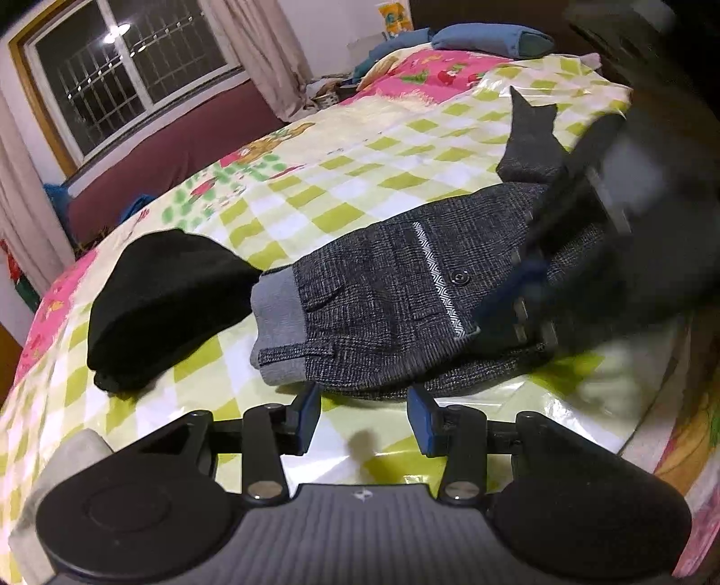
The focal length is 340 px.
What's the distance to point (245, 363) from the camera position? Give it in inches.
10
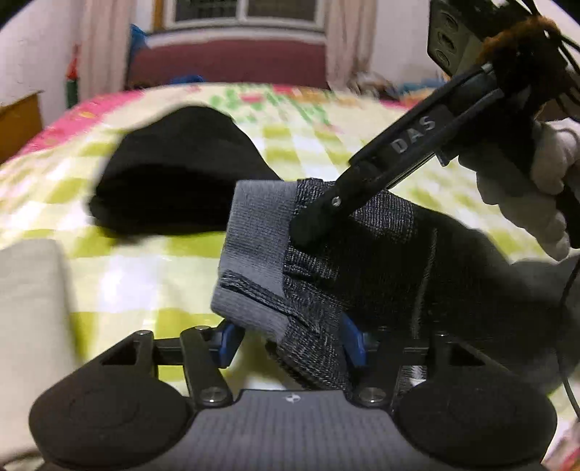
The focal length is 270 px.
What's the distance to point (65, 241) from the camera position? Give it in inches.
8
